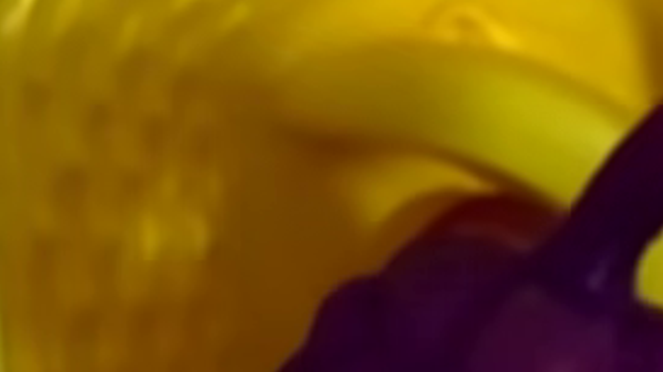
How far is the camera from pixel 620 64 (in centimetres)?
24.6

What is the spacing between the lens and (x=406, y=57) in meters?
0.26

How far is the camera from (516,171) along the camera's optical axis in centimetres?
24.0

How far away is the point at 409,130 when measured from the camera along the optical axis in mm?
249

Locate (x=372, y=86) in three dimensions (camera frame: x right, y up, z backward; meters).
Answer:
(0.011, 0.027, -0.254)

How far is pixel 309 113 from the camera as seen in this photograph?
26.0cm

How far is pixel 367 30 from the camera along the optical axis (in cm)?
26.1

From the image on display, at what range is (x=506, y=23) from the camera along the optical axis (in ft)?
0.84

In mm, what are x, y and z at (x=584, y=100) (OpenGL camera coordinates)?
(66, 23, -241)

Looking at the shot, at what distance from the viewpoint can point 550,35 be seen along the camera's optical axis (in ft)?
0.83

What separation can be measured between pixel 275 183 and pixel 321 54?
0.04 metres

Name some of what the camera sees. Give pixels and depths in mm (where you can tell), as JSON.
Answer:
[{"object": "banana", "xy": [477, 105], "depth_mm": 244}, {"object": "basket", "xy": [125, 159]}]
